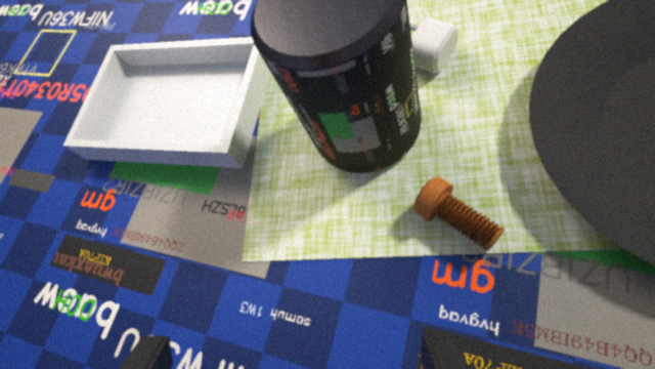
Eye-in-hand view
Q1. What left-right shift would put the TCP in line with the charger at (432,44)?
a) 8 cm right
b) 8 cm left
A1. a)

Q2. The tray at (173,104): how far above or below the gripper axis, as the wrist camera sees it?
a) 5 cm down
b) 5 cm up
A2. b)

Q3. From the tips of the fingers, how far forward along the approach axis is the can at (345,74)?
a) 4 cm
b) 7 cm
A3. b)

Q4. The can at (345,74) right of the gripper?
a) Yes
b) No
A4. a)

Q5. You're looking through the wrist camera. How would you move to aim straight at the bolt at (456,213)?
a) 8 cm left, then 1 cm up
b) 8 cm right, then 1 cm up
A5. b)

Q6. How far is the tray at (173,104) laterally from where the fingertips are?
a) 11 cm left
b) 11 cm right
A6. a)

